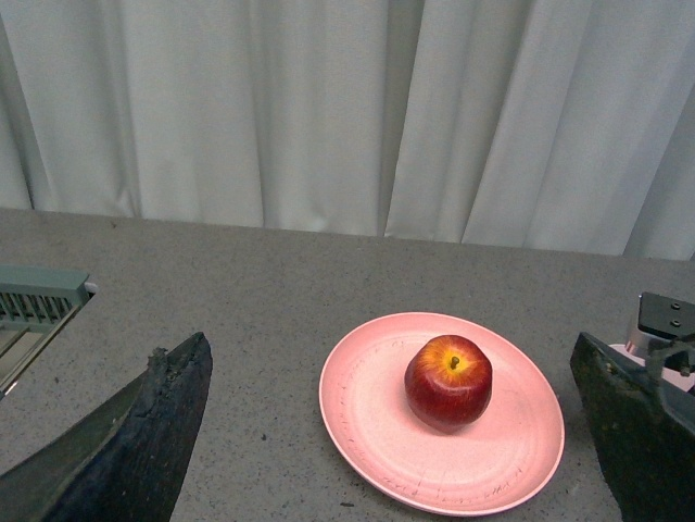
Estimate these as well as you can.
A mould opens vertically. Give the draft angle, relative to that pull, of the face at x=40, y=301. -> 3 deg
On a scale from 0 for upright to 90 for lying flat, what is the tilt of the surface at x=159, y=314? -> 90 deg
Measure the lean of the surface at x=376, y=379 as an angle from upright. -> 85 deg
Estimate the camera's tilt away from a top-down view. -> 57 deg
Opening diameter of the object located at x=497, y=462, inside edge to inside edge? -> 21 cm
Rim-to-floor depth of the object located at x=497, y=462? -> 2 cm
